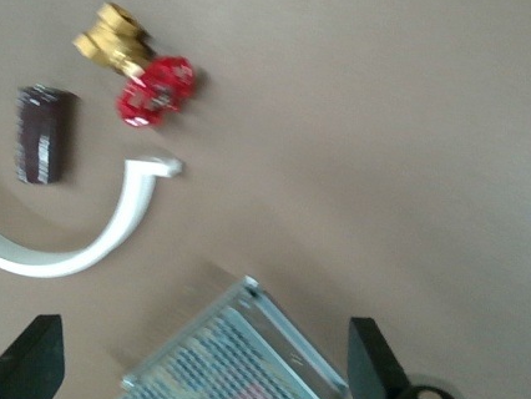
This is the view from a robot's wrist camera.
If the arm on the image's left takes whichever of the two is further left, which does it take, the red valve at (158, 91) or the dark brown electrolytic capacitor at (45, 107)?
The dark brown electrolytic capacitor.
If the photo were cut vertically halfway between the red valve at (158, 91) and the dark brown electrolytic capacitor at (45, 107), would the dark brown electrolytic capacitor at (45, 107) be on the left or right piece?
Left.
